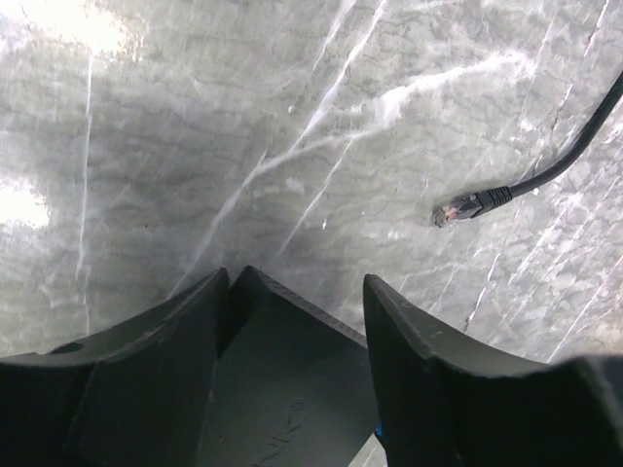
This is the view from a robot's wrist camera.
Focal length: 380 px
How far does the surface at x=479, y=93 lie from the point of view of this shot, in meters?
That's 0.184m.
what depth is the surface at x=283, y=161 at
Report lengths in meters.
It's roughly 0.150m from the lens.
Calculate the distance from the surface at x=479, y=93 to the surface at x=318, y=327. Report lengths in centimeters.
Approximately 13.6cm.
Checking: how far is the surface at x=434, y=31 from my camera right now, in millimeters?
162mm.
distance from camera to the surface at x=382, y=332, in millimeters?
109mm, roughly.
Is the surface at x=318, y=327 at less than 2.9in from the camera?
No.
